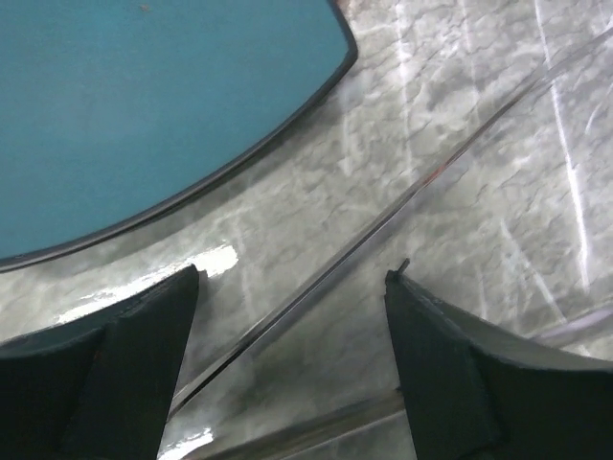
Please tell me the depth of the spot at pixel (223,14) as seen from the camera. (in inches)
About 6.4 inches
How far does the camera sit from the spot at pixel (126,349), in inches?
About 3.6 inches
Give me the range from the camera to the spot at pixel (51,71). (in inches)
About 6.0 inches
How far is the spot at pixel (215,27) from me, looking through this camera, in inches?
About 6.4 inches
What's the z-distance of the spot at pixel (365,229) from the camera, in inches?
About 6.5 inches
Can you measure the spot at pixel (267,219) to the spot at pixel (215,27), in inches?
About 3.4 inches
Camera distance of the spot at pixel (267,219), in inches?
About 6.4 inches
